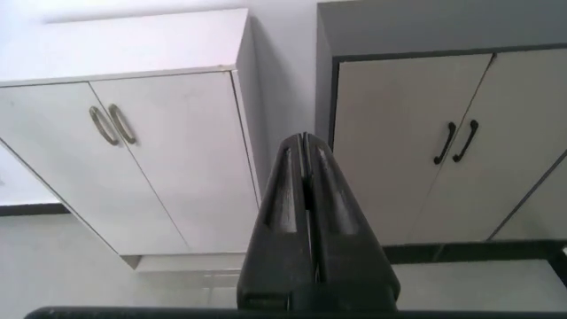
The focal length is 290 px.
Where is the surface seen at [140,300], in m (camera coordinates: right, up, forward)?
(-0.461, -0.464, 0.939)

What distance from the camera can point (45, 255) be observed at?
1.052m

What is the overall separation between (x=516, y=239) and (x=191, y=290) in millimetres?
1116

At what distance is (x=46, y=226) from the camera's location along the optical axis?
3.687ft

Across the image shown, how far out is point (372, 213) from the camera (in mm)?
812

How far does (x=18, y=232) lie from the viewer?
3.651 ft

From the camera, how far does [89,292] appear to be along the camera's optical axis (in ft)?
3.170

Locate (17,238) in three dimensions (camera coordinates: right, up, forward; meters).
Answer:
(-1.009, -0.306, 1.098)

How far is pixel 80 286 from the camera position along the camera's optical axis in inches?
38.54

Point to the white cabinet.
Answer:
(151,151)

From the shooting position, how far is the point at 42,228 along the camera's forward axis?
3.672 feet

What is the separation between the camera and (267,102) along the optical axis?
0.843 metres

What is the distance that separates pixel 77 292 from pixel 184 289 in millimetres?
362
